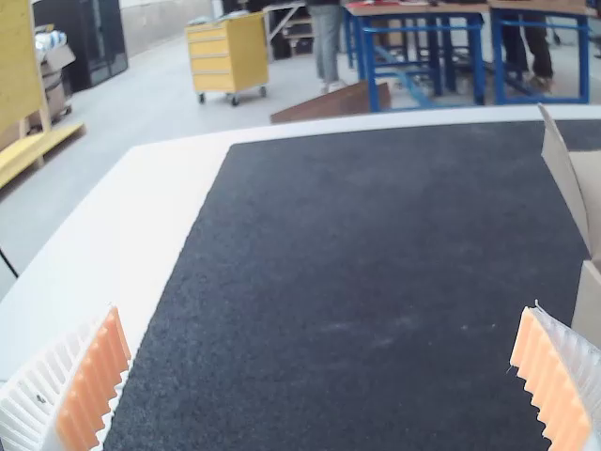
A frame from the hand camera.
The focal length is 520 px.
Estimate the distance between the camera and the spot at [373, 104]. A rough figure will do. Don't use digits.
Ten feet
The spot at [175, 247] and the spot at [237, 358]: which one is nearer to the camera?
The spot at [237, 358]
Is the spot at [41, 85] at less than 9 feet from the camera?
No
